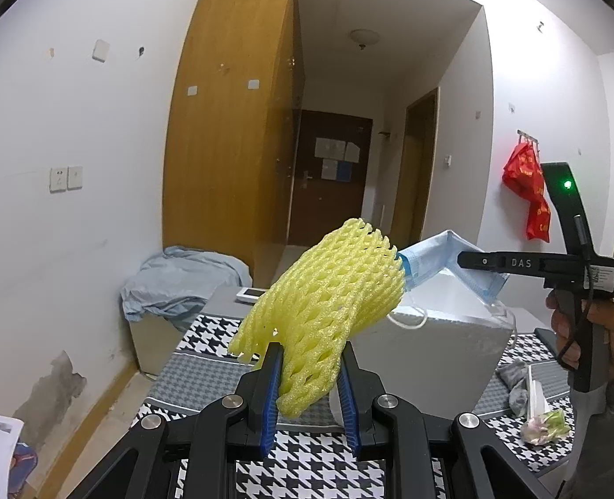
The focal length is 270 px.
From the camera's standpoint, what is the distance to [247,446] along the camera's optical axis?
0.193 feet

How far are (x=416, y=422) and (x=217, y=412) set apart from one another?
6.0 cm

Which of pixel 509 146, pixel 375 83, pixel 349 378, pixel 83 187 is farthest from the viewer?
pixel 375 83

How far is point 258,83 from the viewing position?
127.5cm

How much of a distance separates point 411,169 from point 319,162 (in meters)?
1.496

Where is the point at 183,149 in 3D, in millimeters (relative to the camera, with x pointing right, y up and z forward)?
(-698, 587, 1365)

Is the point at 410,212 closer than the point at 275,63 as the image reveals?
No

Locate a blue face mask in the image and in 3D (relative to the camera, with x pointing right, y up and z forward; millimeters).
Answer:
(434, 255), at (138, -4, 270)

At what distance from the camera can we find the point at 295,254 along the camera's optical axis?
3626 mm

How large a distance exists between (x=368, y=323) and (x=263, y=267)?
6.001ft

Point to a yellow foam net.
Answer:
[329,299]

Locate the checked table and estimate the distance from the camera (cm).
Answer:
(307, 480), 19.1 cm

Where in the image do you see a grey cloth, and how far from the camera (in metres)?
(515,381), 0.305 metres

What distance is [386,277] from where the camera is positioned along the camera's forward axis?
0.446 feet

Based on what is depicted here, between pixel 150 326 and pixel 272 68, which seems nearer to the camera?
pixel 150 326

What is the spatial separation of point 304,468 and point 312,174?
389.6 centimetres

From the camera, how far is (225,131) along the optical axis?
134.8 cm

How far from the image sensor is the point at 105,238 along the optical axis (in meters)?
0.938

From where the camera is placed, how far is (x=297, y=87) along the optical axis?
2687 millimetres

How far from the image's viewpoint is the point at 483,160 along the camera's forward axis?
1.316 meters

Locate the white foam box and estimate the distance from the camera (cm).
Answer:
(434,352), 22.6 cm

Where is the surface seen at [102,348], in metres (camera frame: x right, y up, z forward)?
(-0.925, -0.412, 0.905)
